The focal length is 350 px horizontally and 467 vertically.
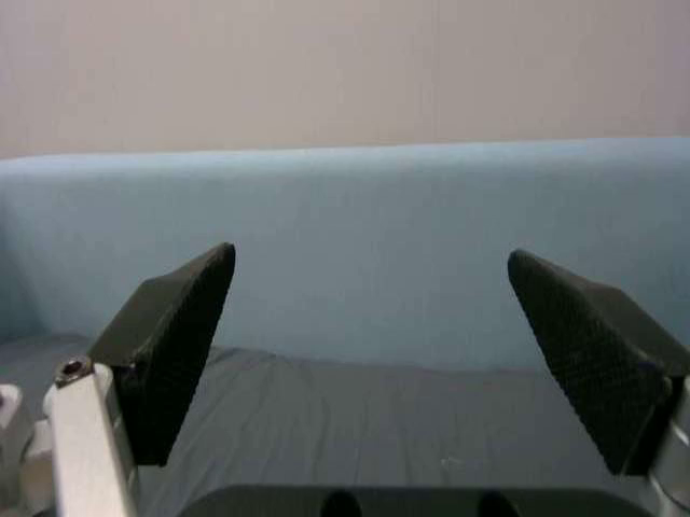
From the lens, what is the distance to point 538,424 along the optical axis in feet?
1.902

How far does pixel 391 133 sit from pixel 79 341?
919 millimetres

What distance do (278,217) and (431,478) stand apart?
53.1 centimetres

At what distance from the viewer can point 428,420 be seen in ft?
1.945

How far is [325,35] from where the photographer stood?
866 millimetres

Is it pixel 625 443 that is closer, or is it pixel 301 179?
pixel 625 443

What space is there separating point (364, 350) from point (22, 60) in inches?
45.71

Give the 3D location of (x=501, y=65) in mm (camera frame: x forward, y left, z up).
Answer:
(816, -371, 344)

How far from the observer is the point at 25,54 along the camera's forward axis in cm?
100.4

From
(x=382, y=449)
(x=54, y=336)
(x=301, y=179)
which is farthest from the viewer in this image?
(x=54, y=336)

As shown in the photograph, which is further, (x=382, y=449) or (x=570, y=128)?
(x=570, y=128)

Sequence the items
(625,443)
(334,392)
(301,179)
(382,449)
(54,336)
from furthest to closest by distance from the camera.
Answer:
(54,336), (301,179), (334,392), (382,449), (625,443)

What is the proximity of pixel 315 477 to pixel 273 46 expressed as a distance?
0.765m

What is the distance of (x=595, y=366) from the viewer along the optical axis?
91 millimetres

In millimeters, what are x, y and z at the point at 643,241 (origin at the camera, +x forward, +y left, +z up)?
(697, -600, 29)

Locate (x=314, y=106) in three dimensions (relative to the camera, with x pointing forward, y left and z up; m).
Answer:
(0.905, 0.074, 0.300)

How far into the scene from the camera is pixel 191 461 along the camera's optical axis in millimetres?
533

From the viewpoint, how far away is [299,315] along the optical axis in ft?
2.784

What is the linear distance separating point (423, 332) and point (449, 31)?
1.743 ft

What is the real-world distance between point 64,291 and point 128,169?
34.3 centimetres

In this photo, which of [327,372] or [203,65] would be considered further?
[203,65]

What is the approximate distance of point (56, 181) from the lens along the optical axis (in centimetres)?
92.1

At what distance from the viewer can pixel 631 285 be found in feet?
2.327
